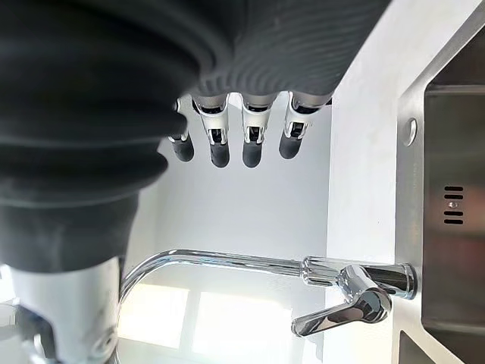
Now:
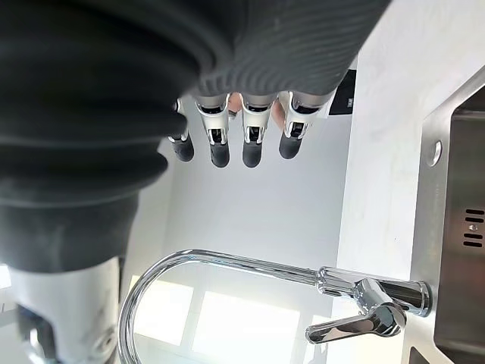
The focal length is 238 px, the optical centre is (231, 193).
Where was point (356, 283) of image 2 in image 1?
[341, 271]
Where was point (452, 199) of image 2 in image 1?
[430, 177]
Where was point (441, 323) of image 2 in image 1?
[427, 304]
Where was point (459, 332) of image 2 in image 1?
[446, 312]
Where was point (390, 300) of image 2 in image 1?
[374, 285]
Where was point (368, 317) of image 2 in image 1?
[353, 304]
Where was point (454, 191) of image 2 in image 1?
[431, 169]
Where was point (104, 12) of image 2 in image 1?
on the gripper
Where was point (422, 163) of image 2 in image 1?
[399, 143]
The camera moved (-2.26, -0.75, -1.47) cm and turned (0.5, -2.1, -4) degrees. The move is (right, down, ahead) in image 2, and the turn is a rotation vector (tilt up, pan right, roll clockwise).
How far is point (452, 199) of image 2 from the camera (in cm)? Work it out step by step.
Same point in image 1: (430, 177)
Lens distortion: small
Without the rotation = (430, 177) rotated by (-0.5, 2.1, 4) degrees = (446, 193)
Shift in x = 446 − 452 = -6 px, too small to triangulate
Depth by eye ≈ 31.5 cm
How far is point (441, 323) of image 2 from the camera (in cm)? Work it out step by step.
Same point in image 1: (427, 304)
Lens distortion: small
Without the rotation = (427, 304) rotated by (-0.5, 2.1, 4) degrees = (434, 324)
Shift in x = 434 − 441 = -7 px, too small to triangulate
Depth by eye ≈ 30.5 cm
